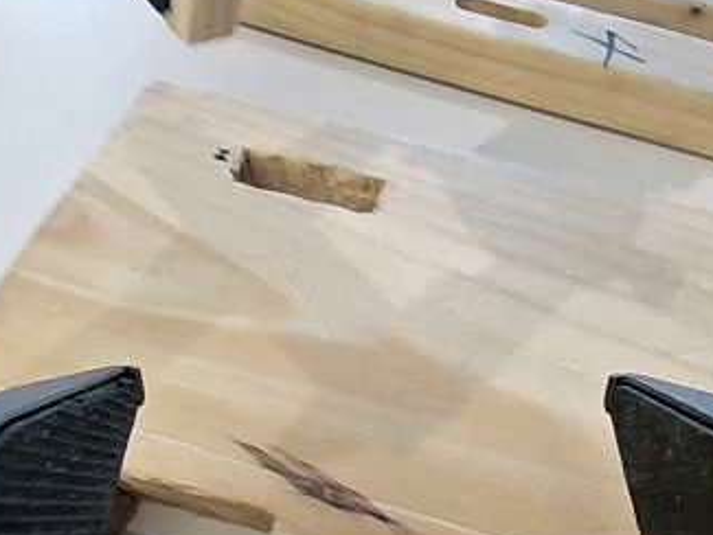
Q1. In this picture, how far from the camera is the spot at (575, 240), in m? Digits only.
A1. 0.160

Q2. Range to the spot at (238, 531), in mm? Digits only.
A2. 113

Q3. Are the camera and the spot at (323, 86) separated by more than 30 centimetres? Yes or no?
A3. No.

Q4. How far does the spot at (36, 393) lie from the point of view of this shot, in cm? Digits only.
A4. 7.8

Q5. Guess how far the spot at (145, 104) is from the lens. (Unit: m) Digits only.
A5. 0.184

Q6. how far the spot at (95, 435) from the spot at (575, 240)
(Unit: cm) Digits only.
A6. 11.8

